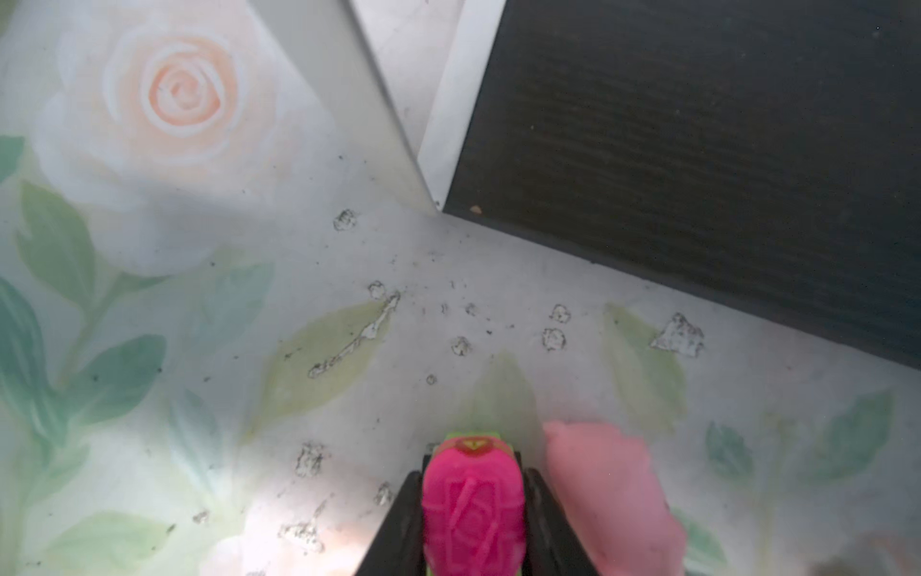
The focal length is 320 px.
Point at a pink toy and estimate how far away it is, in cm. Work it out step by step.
Location: (471, 483)
Edge pixels: (422, 507), (524, 505)
Apparent size = sqrt((524 - 422)**2 + (507 - 505)**2) = 102 px
Actual size ~ 2.4 cm
Depth = focal length * actual size / apparent size = 320 * 2.4 / 102 = 7.5 cm
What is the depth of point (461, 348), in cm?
11.0
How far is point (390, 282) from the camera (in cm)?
11.2
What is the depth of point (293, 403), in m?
0.111
